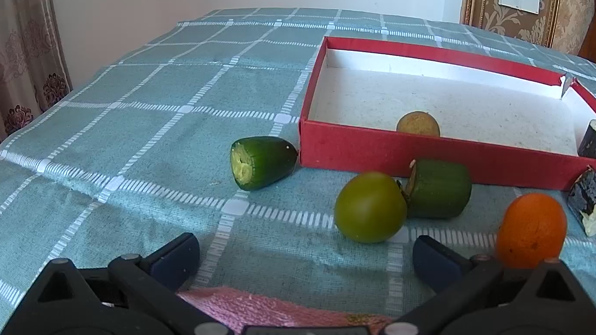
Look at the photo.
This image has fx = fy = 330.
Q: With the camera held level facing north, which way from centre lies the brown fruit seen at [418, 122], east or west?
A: east
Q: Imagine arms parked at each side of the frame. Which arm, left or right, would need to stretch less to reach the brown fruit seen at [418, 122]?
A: right
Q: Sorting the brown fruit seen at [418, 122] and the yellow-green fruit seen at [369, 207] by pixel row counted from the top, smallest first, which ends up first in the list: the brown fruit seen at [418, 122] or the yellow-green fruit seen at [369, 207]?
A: the brown fruit
